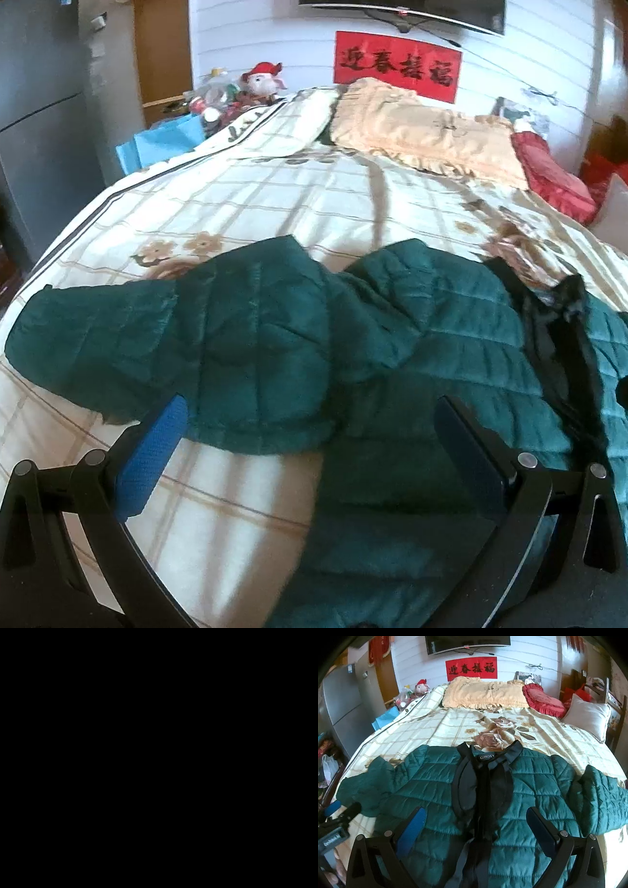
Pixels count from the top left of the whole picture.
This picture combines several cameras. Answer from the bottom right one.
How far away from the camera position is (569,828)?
14.7 centimetres

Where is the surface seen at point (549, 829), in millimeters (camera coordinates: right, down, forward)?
(54, 40, 66)

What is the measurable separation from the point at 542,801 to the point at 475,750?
20.4 cm

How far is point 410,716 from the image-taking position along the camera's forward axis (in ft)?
2.315

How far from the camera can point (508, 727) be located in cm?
43.3

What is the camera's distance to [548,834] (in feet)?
0.206

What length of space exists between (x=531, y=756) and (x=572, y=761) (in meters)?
0.155

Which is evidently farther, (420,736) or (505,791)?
(420,736)

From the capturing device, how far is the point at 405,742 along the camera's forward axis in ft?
1.428

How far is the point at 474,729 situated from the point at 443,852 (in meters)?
0.411

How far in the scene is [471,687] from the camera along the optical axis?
2.502 ft

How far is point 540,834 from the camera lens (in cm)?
7.3

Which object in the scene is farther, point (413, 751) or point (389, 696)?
point (389, 696)

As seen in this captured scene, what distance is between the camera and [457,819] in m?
0.187

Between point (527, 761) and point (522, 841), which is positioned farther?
point (527, 761)

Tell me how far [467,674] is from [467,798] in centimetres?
117.3

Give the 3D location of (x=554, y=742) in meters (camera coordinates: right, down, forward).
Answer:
(0.278, -0.110, 0.339)
